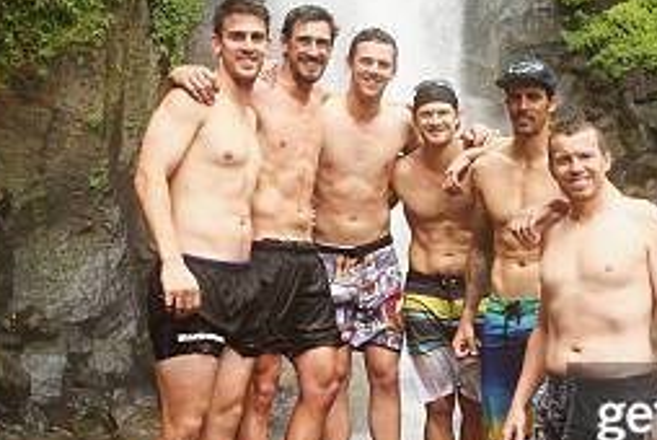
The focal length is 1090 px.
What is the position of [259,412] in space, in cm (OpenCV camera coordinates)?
(-29, 84, 478)

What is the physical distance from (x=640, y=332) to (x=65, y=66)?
423 inches

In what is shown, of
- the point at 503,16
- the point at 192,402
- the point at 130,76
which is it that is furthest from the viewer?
the point at 503,16

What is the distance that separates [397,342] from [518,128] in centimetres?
121

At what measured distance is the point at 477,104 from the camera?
56.2ft

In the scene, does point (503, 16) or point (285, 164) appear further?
point (503, 16)

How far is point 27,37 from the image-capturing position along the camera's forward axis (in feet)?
43.4

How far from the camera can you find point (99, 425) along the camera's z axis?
12637 millimetres

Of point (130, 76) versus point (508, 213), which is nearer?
point (508, 213)

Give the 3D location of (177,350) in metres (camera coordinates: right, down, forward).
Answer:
(-0.59, 0.52, 4.37)

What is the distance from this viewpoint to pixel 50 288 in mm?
13726

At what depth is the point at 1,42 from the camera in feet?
43.2

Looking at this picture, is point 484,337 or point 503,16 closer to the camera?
point 484,337

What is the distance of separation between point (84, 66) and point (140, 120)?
1200mm

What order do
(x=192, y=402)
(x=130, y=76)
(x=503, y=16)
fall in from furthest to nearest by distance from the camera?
(x=503, y=16)
(x=130, y=76)
(x=192, y=402)

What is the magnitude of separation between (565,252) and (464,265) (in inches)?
41.8

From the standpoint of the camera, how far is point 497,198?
4.80 m

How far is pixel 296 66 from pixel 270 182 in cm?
53

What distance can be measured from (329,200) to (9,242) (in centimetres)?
928

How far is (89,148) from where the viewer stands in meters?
13.8

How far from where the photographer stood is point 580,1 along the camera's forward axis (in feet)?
56.4

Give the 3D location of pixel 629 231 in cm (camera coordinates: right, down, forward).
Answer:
(114, 4, 405)

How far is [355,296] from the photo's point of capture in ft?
16.8
